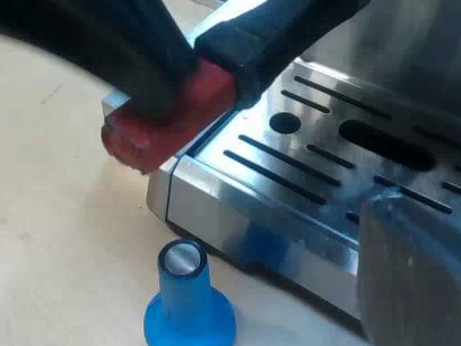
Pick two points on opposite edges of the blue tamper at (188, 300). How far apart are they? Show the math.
Actual size ≈ 4.3 cm
Edge pixels: (150, 300), (228, 300)
Size in the image = 228 - 150 = 78 px
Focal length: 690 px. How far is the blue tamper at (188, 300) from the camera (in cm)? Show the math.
Depth = focal length · actual size / size in the image = 690 · 4.3 / 78 = 38.0 cm
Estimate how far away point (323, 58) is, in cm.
44.8
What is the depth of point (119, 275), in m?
0.42
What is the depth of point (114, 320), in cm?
39.6
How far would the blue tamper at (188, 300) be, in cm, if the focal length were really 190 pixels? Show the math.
Depth = focal length · actual size / size in the image = 190 · 4.3 / 78 = 10.5 cm
